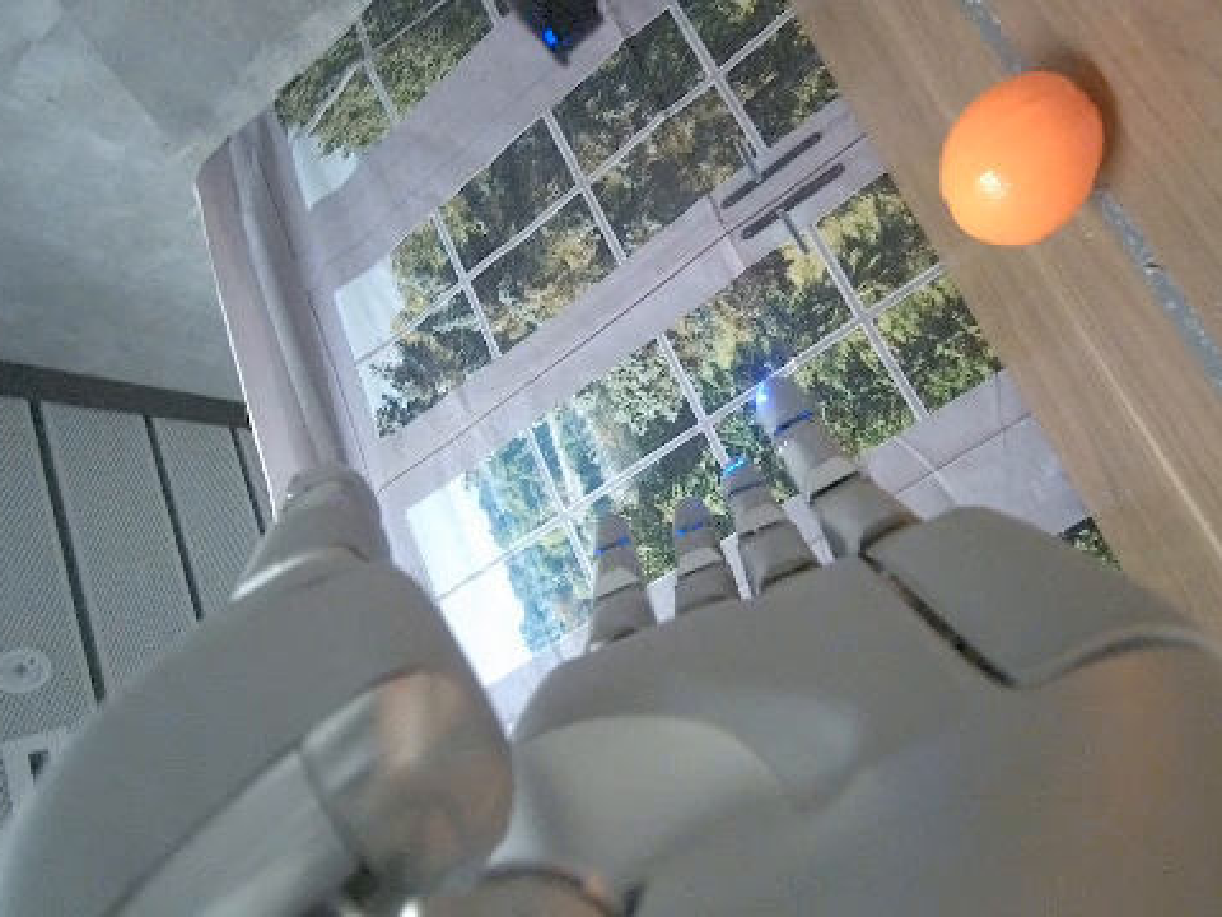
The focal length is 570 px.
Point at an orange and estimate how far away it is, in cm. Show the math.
Pixel: (1019, 161)
Edges: (970, 107), (1076, 213)
Size in pixels = sqrt((1076 - 970)^2 + (213 - 107)^2) = 150 px
True size: about 7.3 cm
Distance = focal length * true size / size in pixels = 570 * 7.3 / 150 = 27.7 cm
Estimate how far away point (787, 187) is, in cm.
63.1
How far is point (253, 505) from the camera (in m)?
1.456
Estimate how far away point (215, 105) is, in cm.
92.6
